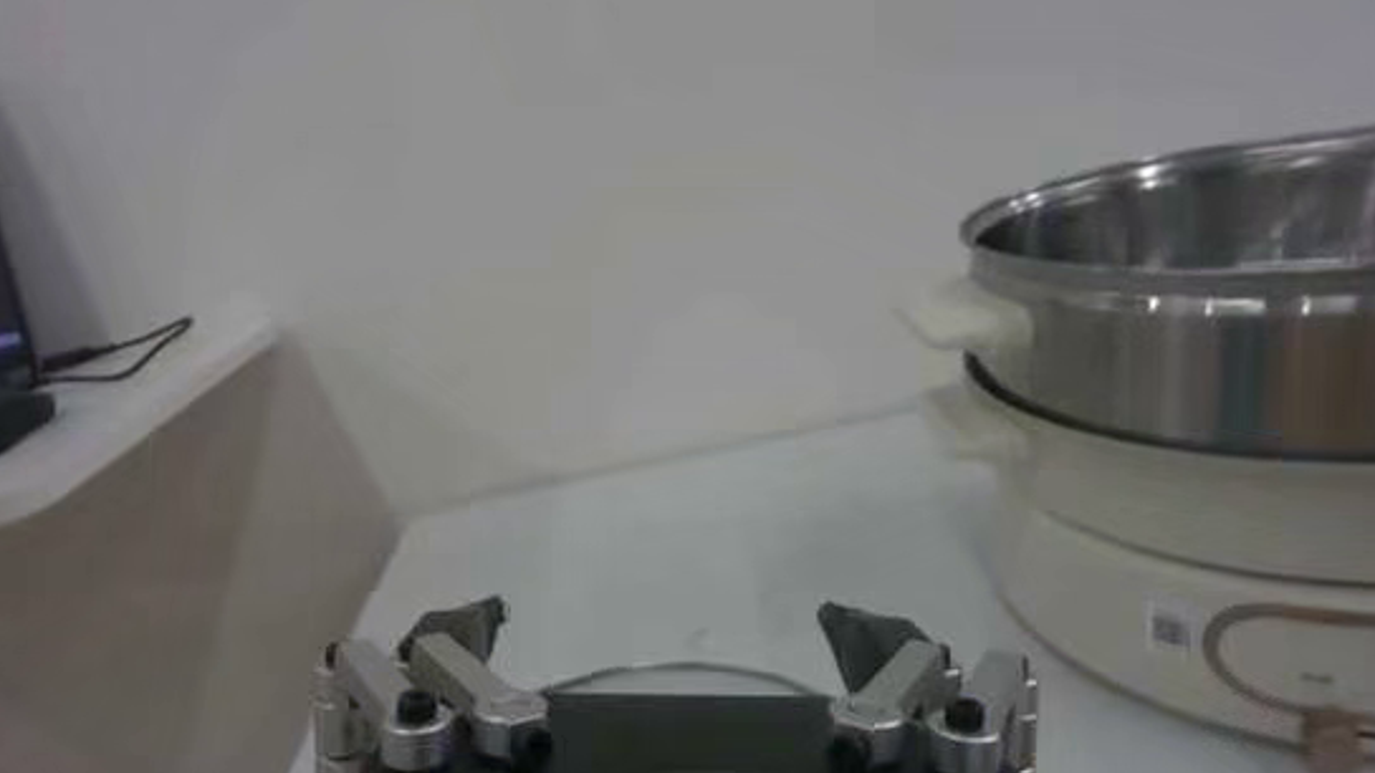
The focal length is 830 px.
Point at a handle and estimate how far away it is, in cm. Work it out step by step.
Location: (961, 317)
Edges: (898, 313), (1027, 313)
Apparent size = 1027 − 898 = 129 px
True size ≈ 6.6 cm
Distance = focal length × true size / apparent size = 830 × 6.6 / 129 = 42.5 cm
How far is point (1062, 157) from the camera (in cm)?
69.8
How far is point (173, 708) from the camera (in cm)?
85.9
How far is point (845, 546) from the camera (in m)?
0.583
